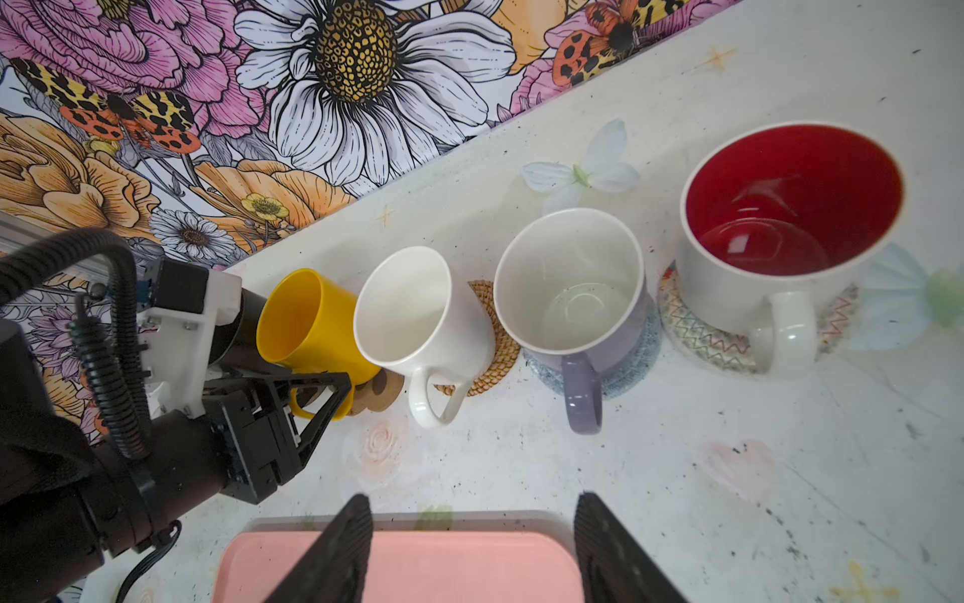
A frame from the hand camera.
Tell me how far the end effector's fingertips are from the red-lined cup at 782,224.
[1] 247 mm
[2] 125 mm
1

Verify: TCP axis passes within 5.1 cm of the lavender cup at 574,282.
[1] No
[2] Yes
1

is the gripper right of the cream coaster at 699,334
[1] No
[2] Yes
1

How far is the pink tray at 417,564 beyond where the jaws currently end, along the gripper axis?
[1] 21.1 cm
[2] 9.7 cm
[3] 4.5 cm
2

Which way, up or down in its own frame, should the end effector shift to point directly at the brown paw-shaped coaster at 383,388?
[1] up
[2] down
2

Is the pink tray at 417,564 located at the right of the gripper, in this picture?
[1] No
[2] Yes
1

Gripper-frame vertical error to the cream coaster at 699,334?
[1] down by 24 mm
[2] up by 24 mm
1

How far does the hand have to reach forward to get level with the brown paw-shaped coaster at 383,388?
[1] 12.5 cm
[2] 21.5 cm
2

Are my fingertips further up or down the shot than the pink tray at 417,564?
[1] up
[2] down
1

